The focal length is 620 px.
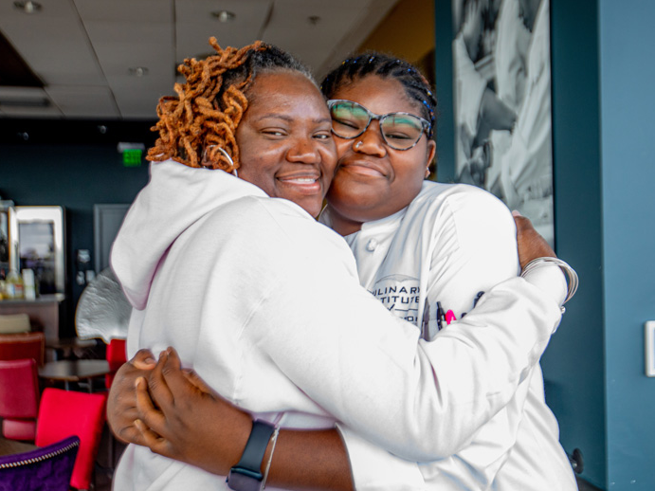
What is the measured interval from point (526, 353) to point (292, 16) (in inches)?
186

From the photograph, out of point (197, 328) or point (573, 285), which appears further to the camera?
point (573, 285)

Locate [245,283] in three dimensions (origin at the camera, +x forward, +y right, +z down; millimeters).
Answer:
(822, -105, 50)

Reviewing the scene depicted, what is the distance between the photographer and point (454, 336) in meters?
0.90

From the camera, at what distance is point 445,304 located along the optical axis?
1085 mm

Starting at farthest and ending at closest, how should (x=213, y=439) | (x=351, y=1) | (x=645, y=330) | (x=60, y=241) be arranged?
(x=60, y=241)
(x=351, y=1)
(x=645, y=330)
(x=213, y=439)

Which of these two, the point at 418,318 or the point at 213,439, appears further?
the point at 418,318

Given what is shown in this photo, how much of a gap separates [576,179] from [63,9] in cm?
459

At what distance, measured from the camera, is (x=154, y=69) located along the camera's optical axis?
6.78m

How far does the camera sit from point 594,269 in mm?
1675

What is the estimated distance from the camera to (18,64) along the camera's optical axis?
6.63 metres

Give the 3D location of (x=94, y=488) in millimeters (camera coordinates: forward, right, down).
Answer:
(4551, -1634, 1715)

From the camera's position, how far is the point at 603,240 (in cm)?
164

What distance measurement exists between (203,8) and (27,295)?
5365 millimetres

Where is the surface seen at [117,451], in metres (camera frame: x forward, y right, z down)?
(5.39, -1.75, 1.73)

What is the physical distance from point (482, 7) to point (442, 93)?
0.58m

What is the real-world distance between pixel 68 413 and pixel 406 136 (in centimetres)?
249

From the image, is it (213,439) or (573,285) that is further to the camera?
(573,285)

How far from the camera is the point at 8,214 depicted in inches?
392

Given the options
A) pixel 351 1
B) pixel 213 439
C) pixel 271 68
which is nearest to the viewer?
pixel 213 439

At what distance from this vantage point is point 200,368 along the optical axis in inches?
34.4

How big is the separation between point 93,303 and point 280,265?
19.1 feet

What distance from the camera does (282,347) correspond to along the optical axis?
811mm
